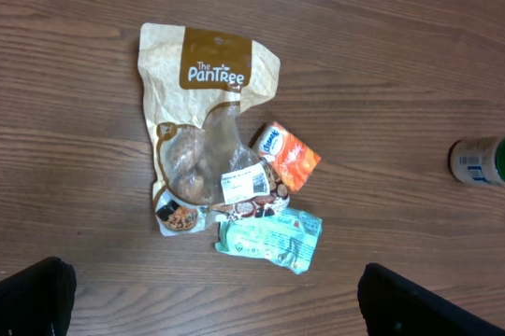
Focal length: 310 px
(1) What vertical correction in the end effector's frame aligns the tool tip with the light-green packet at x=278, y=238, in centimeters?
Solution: 15.0 cm down
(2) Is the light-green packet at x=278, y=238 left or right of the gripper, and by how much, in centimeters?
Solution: 7.4 cm to the right
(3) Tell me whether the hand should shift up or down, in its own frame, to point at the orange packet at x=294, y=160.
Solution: down
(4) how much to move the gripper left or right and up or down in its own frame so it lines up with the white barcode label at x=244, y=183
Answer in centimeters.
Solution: 3.2 cm to the right, 7.6 cm down
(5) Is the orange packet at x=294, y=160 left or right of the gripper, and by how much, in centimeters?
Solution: 9.3 cm to the right
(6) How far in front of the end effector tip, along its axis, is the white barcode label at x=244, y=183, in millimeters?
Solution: 200 mm
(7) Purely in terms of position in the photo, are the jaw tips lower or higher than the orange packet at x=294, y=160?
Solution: lower
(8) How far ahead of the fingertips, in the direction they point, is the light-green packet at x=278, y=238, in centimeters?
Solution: 20.4 cm
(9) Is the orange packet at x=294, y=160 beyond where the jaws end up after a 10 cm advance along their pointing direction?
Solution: yes
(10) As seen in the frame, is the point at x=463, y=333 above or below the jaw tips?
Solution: below
